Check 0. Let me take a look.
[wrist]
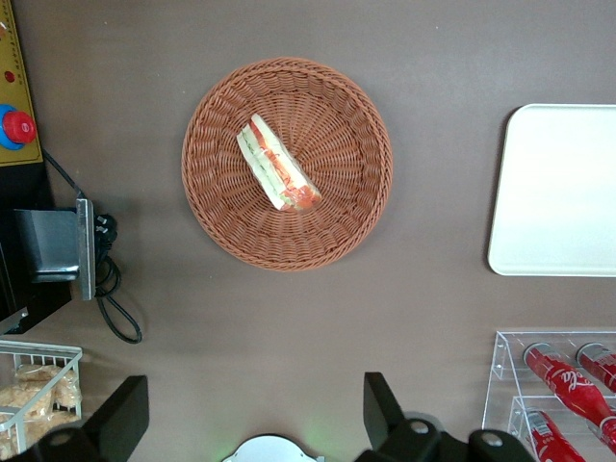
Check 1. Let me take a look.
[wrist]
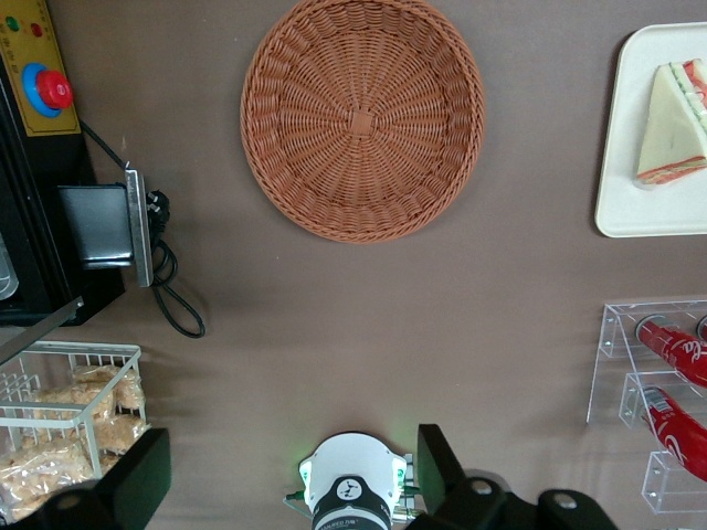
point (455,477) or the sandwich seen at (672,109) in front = point (455,477)
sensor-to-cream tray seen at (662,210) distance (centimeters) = 59.2
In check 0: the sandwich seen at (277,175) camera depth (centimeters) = 46.8
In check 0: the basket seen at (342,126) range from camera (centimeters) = 54.6
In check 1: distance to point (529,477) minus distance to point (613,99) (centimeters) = 21.5
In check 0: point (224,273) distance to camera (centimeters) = 61.5
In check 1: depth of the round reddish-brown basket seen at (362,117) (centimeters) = 55.0
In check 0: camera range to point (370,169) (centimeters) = 53.8
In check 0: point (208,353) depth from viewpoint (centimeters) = 65.6
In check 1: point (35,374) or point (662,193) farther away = point (35,374)
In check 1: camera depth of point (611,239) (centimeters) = 61.0
